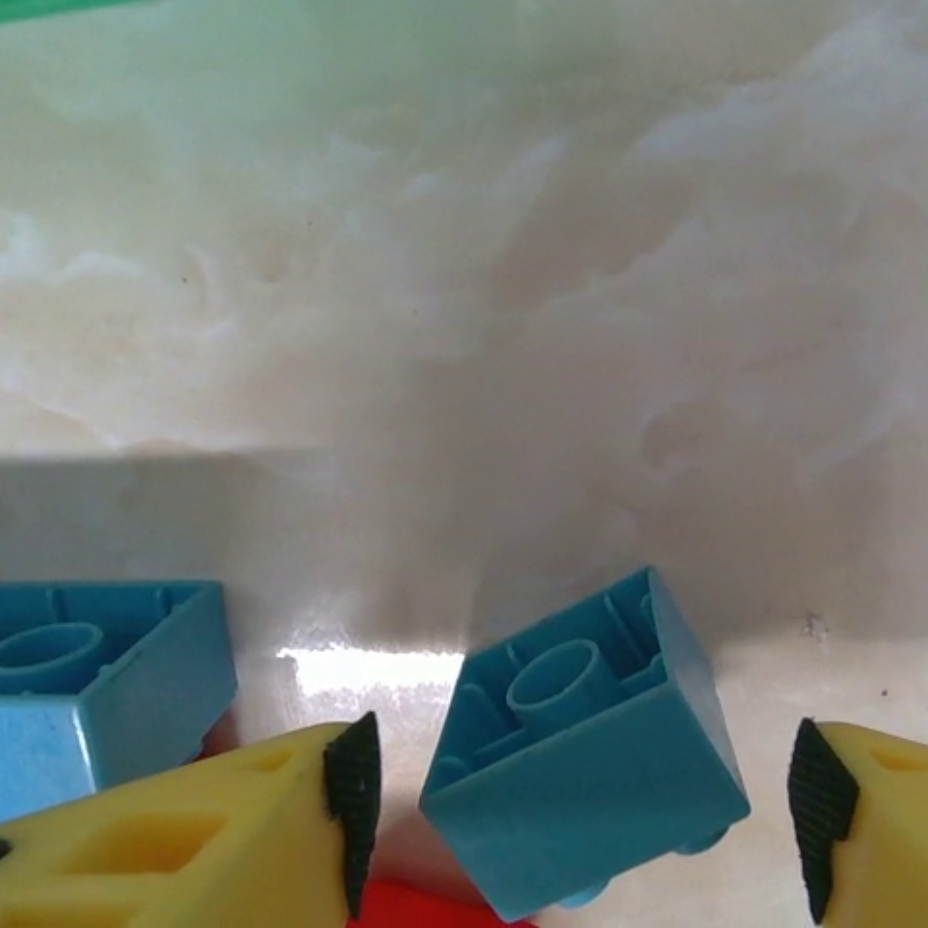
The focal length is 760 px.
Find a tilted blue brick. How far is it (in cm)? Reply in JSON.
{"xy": [579, 735], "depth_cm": 8.2}
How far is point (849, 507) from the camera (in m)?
0.11
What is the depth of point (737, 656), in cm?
11.2
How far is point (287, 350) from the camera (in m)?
0.10
